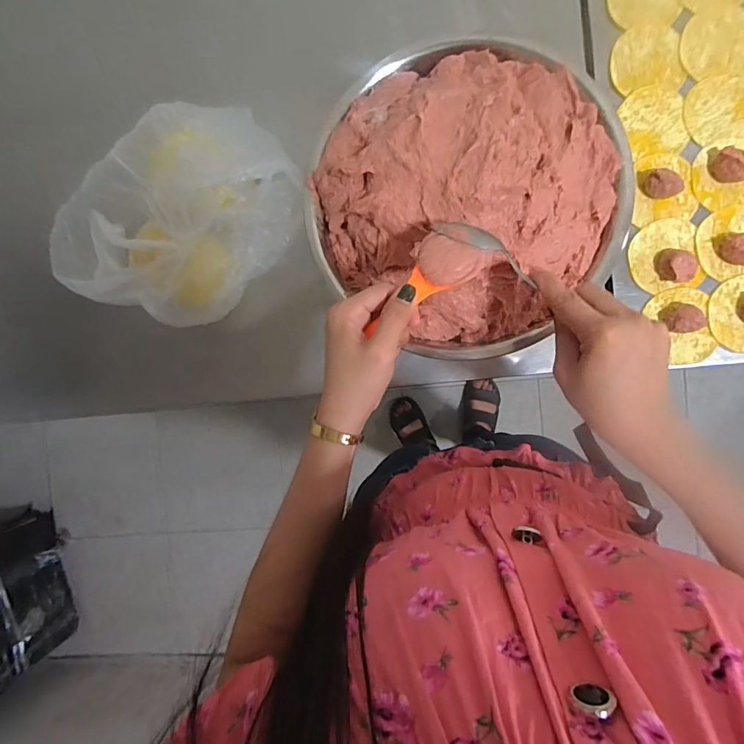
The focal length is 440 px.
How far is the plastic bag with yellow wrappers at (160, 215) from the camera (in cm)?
45.0
